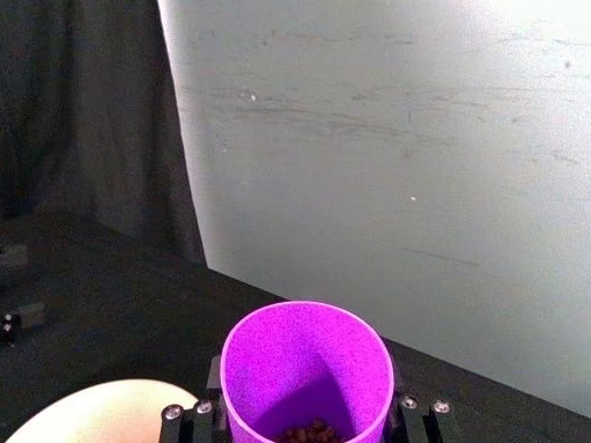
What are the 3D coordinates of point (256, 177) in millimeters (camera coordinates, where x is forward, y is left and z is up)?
(917, 80, 89)

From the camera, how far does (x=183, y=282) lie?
588 mm

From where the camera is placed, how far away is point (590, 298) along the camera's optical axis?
25.21 inches

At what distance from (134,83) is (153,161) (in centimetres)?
15.6

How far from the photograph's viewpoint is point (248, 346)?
0.16 m

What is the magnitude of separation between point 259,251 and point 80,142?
0.43m

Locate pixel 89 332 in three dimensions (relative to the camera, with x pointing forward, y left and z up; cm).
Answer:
(50.0, 23.0, -12.4)

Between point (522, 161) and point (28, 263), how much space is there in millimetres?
711

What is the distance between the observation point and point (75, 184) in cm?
90.1

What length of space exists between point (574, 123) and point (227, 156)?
0.61 metres

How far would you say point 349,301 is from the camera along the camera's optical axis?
0.89 metres

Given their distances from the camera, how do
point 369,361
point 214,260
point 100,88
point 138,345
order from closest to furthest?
1. point 369,361
2. point 138,345
3. point 100,88
4. point 214,260

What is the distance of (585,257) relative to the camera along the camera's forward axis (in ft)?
2.05

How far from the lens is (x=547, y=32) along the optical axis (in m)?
0.56

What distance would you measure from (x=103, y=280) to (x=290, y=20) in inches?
20.09

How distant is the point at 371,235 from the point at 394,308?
5.57 inches

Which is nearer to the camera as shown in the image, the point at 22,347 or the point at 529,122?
the point at 22,347

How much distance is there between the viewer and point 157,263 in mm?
640

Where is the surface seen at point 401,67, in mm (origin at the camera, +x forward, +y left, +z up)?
(673, -157, 228)

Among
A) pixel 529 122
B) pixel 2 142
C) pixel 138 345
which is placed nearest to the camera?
pixel 138 345

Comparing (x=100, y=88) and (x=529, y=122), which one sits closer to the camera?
(x=529, y=122)

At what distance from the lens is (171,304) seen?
54.5cm

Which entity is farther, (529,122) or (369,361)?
(529,122)
